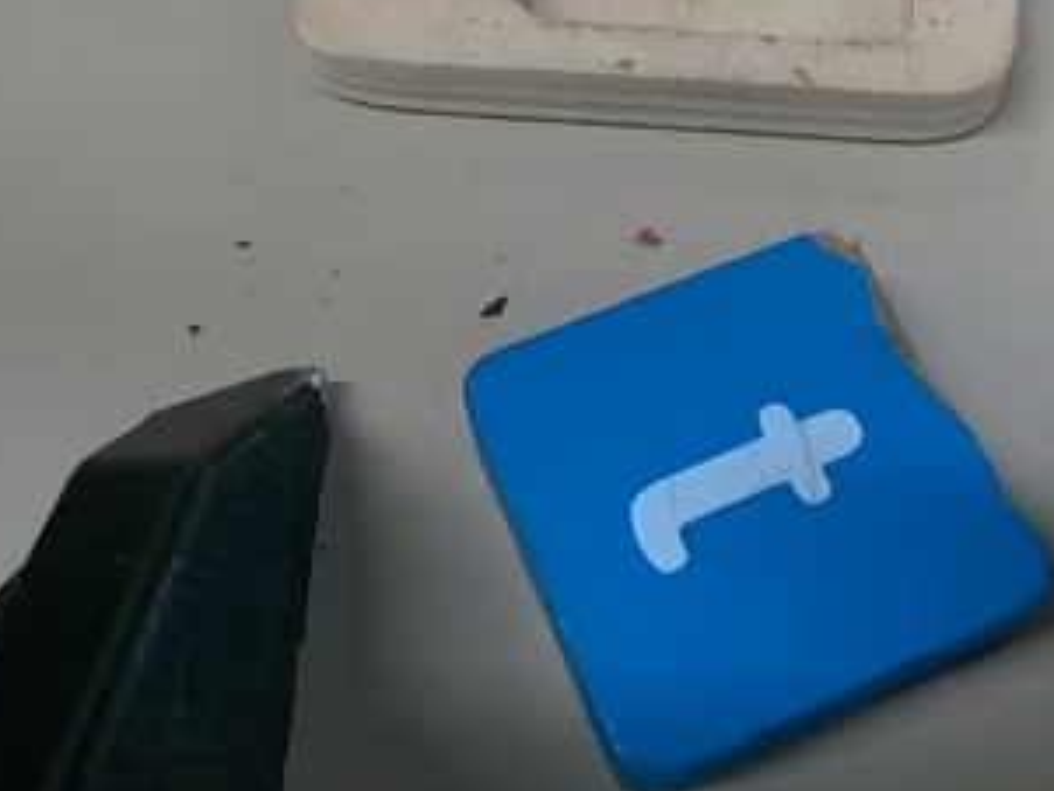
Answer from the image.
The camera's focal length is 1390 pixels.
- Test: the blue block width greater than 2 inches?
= No.
